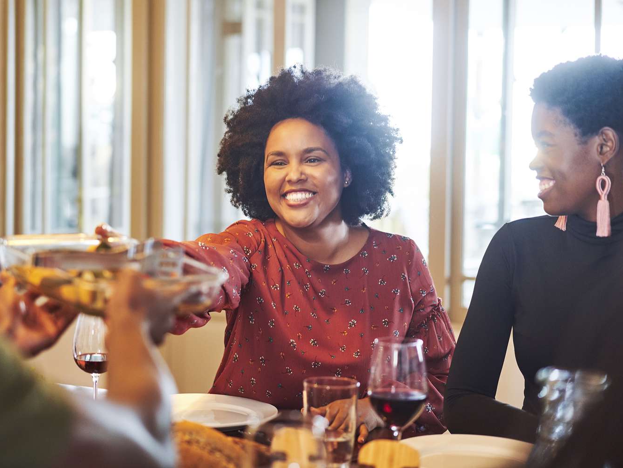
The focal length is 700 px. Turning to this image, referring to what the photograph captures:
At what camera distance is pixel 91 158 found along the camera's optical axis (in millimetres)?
3830

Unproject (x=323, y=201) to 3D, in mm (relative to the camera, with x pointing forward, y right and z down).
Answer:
(1936, 32, -89)

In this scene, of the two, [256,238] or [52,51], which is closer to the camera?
[256,238]

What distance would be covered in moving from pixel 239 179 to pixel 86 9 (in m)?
2.13

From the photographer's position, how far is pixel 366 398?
156cm

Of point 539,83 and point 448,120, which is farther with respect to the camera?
point 448,120

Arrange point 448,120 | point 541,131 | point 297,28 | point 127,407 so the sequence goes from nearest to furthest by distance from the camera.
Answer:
point 127,407, point 541,131, point 448,120, point 297,28

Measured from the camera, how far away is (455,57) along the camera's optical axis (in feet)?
10.0

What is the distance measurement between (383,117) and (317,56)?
155 centimetres

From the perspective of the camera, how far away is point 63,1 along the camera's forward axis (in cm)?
380

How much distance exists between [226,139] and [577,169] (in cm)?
106

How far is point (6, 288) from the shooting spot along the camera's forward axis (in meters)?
0.93

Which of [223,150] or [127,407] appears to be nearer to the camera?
[127,407]

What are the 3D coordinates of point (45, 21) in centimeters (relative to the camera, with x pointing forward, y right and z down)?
(375, -143, -114)

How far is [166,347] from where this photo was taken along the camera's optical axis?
3248mm

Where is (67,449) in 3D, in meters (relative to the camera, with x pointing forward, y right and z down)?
(0.51, -0.18, 0.16)

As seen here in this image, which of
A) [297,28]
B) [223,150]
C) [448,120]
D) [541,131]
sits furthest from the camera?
[297,28]

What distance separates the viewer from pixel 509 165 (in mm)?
3036

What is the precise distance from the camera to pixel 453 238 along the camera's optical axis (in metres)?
3.09

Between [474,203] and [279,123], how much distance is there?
1.37 meters

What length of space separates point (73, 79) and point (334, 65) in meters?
2.07

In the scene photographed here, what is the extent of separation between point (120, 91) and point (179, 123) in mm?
386

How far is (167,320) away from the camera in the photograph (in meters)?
0.71
